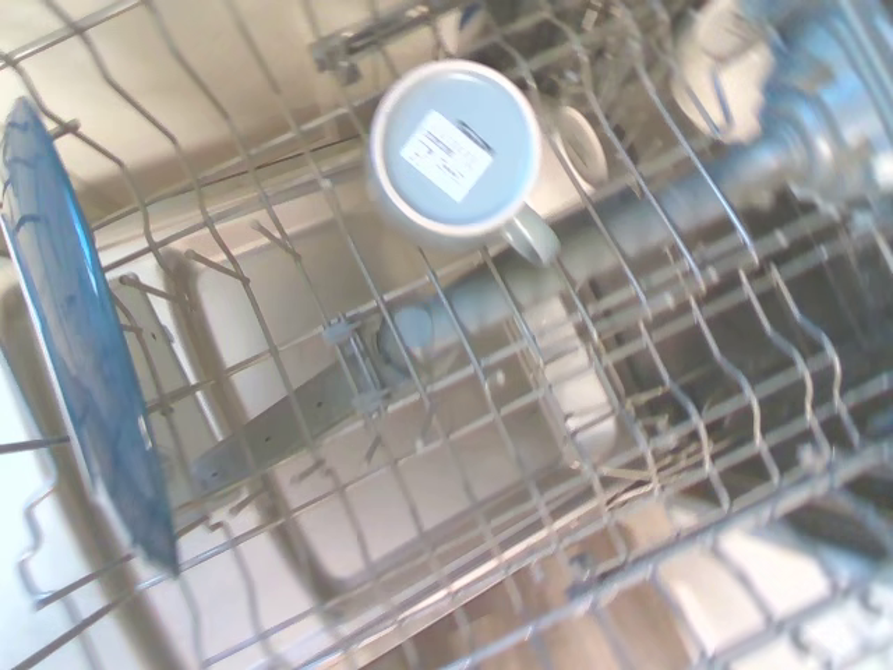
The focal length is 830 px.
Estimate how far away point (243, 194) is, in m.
0.737
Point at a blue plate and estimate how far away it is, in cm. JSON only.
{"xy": [85, 363], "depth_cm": 28.8}
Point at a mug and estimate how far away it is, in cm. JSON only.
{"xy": [455, 154], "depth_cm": 37.4}
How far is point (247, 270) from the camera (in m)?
0.754
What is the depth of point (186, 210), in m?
0.710
